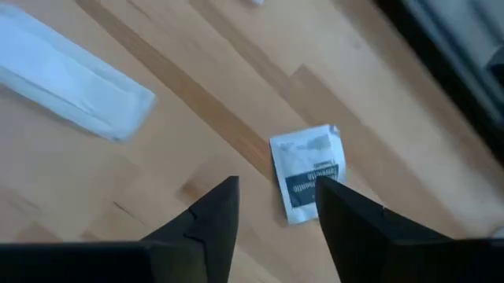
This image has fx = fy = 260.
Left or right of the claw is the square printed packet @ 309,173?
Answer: right
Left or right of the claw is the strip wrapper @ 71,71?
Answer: left
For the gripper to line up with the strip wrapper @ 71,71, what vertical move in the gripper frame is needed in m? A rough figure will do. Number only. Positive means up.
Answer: +0.04
